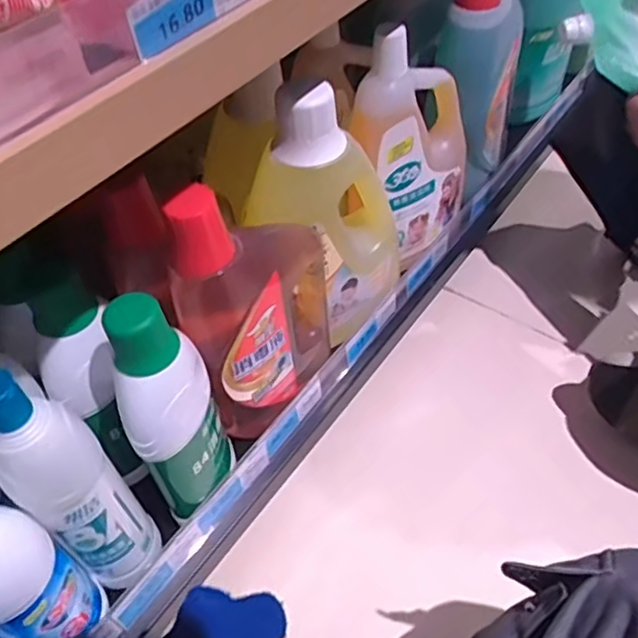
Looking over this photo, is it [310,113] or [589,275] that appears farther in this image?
[589,275]

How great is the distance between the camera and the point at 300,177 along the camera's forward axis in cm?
54.5

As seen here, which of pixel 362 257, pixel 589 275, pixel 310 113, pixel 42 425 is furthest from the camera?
pixel 589 275

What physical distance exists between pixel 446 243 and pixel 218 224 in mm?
420

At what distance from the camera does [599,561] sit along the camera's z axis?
0.39 metres

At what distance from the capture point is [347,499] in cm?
70.3

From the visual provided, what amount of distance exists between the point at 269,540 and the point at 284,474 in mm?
93

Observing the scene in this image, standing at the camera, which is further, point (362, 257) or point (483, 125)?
point (483, 125)

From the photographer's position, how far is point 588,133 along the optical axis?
707mm

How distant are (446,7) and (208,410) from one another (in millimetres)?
511

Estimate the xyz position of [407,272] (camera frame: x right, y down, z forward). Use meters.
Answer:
(0.104, -0.054, 0.729)

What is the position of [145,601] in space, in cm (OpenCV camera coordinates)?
(-14.5, 23.5, 51.6)

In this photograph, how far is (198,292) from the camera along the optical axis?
0.47 meters

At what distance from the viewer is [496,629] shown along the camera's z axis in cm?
41.2

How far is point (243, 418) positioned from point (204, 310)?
160 millimetres

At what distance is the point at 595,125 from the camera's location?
689mm

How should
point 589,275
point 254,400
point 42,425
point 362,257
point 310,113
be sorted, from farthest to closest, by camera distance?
point 589,275 → point 362,257 → point 254,400 → point 310,113 → point 42,425

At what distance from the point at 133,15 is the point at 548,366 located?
0.64m

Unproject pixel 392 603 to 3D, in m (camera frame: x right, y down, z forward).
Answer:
(0.071, 0.277, 0.602)

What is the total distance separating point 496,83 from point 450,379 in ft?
1.20

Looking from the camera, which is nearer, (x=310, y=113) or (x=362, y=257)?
(x=310, y=113)

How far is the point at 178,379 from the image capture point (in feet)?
1.47

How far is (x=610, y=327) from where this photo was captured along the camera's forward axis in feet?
2.65
